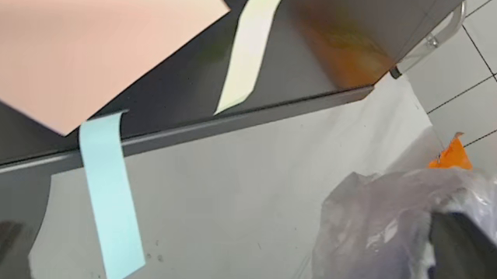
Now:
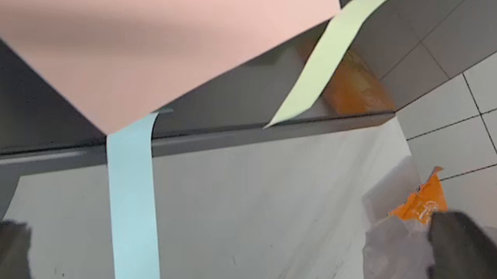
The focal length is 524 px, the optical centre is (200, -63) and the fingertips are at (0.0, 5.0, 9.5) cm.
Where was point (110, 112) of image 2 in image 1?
[57, 114]
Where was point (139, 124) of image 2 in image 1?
[97, 128]
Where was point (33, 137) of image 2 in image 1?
[22, 148]
